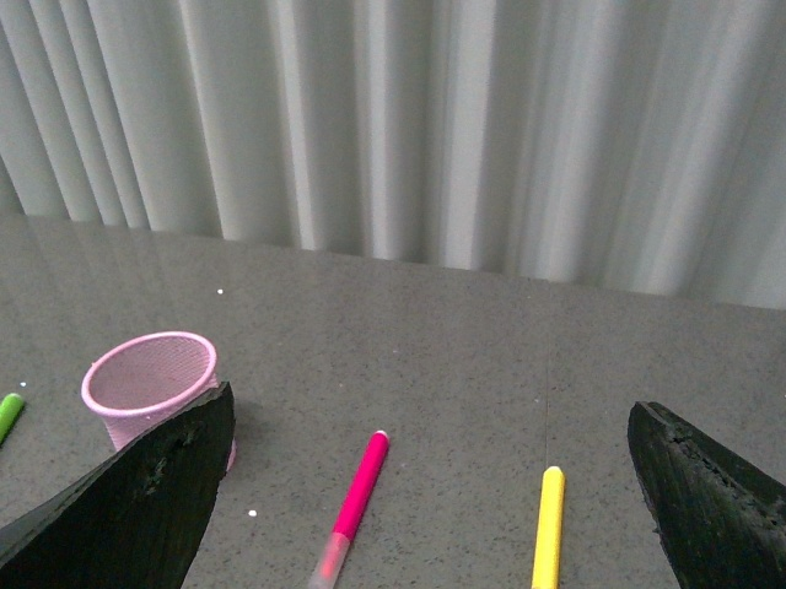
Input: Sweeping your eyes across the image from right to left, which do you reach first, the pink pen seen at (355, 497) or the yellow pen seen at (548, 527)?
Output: The yellow pen
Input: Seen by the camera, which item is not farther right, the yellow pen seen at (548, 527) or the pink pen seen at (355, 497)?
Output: The pink pen
